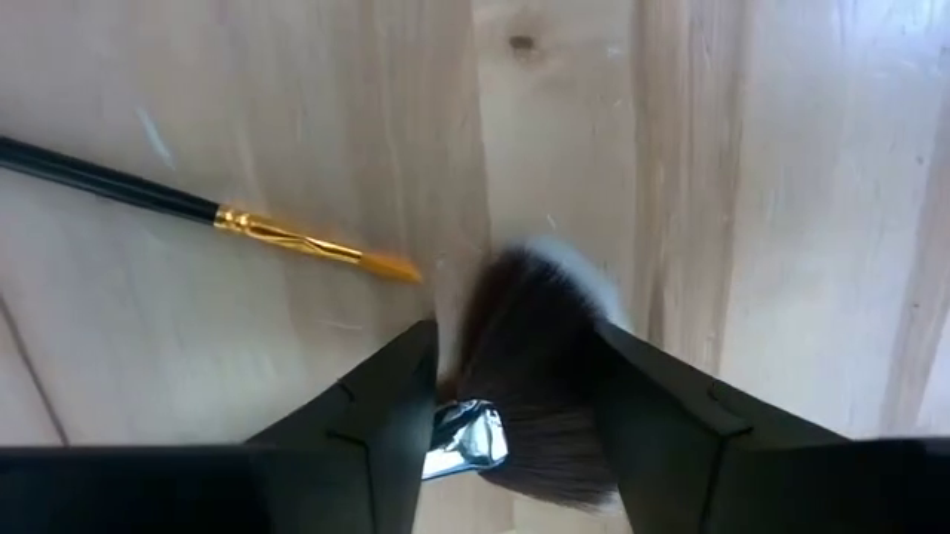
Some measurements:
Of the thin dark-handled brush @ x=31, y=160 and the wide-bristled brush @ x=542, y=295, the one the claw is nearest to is the wide-bristled brush.
